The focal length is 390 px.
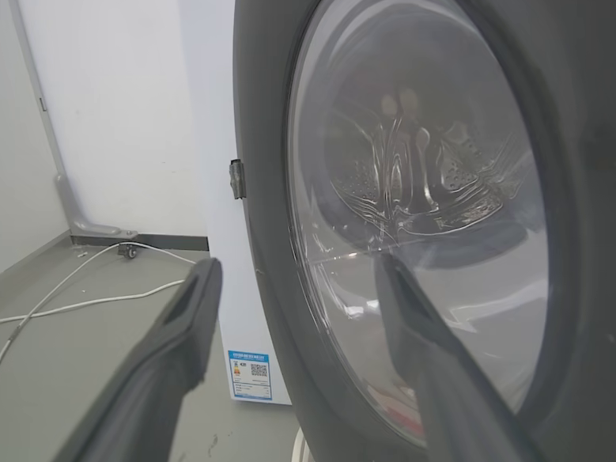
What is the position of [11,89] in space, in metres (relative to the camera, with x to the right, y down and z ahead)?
(-0.765, -0.364, 0.992)

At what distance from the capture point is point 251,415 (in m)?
0.681

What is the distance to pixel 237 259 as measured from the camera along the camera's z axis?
0.546m

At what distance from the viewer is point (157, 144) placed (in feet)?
3.631

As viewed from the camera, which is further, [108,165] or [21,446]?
[108,165]

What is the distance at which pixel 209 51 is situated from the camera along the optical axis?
0.431 m

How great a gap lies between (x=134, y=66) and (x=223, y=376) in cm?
81.4

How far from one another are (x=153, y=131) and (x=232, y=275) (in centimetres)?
71.1

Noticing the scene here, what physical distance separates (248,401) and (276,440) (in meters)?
0.100

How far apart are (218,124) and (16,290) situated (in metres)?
0.975

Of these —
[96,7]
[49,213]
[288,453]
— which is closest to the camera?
[288,453]

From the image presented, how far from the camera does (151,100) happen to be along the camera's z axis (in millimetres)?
1052

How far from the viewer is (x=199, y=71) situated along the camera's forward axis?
0.442 meters

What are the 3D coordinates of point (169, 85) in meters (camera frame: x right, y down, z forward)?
(-0.364, -0.383, 1.026)

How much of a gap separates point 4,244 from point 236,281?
81.2 centimetres

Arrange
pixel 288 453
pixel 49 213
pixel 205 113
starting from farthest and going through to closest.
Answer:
pixel 49 213, pixel 288 453, pixel 205 113

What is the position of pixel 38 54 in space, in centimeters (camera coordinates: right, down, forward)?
(-72.7, -47.5, 103.9)

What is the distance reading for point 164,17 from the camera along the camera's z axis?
0.953 m

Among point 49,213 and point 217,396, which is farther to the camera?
point 49,213

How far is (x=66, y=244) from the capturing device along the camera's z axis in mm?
1237

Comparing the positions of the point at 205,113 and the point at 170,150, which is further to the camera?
the point at 170,150

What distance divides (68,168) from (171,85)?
0.448 meters

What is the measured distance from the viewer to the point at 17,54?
1.000 metres
